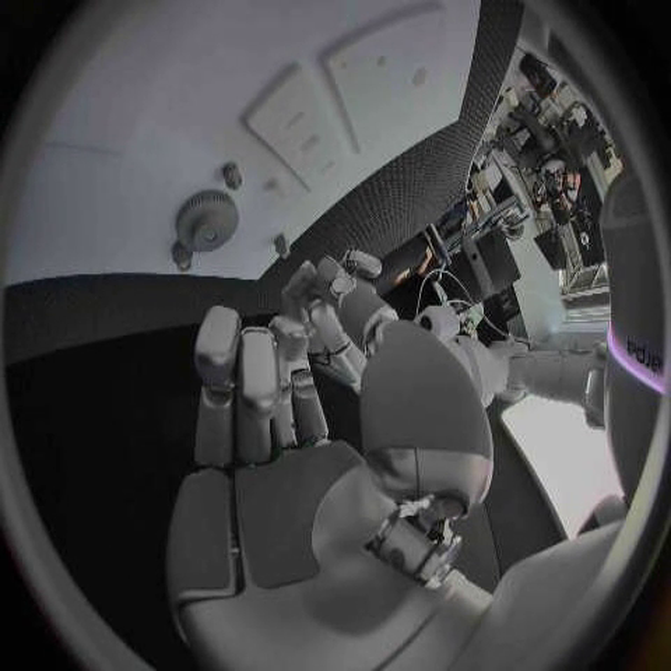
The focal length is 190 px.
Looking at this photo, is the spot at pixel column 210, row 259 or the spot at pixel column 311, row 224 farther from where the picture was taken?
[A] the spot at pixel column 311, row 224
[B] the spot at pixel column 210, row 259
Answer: [A] the spot at pixel column 311, row 224
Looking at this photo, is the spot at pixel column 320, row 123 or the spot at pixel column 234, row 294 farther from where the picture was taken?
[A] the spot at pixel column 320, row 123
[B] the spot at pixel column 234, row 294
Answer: [B] the spot at pixel column 234, row 294
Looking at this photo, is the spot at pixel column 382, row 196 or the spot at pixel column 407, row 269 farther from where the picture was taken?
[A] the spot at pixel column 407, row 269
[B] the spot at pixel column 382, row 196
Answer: [A] the spot at pixel column 407, row 269
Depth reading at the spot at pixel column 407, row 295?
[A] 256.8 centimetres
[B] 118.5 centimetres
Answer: [A] 256.8 centimetres
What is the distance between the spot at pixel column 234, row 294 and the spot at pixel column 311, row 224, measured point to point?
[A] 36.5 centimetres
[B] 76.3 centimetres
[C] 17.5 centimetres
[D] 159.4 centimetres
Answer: [C] 17.5 centimetres
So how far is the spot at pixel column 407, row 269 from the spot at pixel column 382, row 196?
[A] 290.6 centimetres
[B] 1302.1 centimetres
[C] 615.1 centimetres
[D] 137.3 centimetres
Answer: [D] 137.3 centimetres
